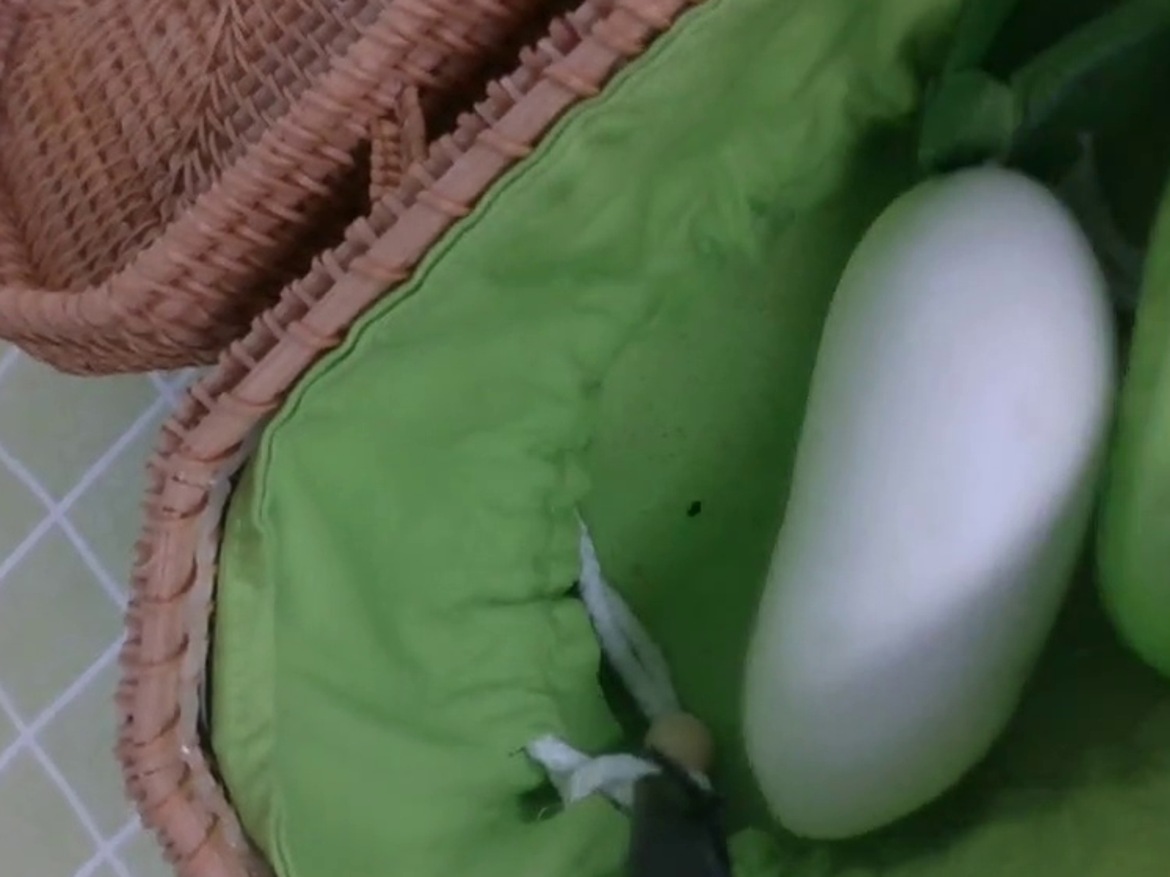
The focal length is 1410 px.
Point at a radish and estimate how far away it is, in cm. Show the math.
Location: (932, 505)
Edge pixels: (859, 833), (1015, 172)
Apparent size = √((1015 − 859)² + (833 − 172)²) = 679 px
Real size ≈ 11.8 cm
Distance from the camera = focal length × real size ÷ apparent size = 1410 × 11.8 ÷ 679 = 24.5 cm
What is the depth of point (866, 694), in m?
0.248
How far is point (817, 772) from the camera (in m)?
0.253
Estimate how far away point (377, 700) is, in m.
0.247
